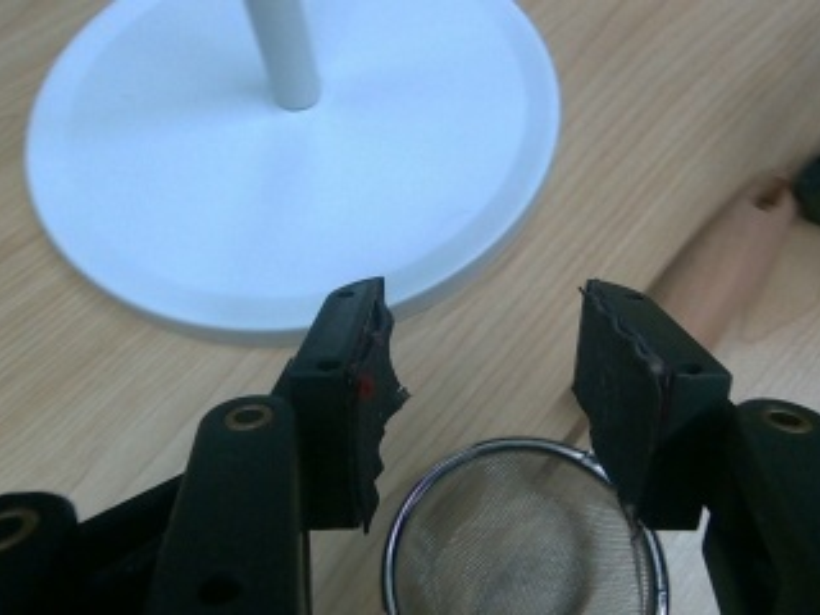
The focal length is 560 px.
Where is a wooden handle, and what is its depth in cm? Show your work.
Pixel: (713, 275)
Endpoints: (700, 228), (765, 279)
Size in pixels = √((765 − 700)² + (279 − 228)²) = 83 px
Physical size ≈ 2.9 cm
Distance from the camera = focal length × physical size ÷ size in pixels = 560 × 2.9 ÷ 83 = 19.6 cm
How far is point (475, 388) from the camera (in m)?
0.182
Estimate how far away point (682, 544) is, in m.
0.162
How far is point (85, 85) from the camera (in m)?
0.227
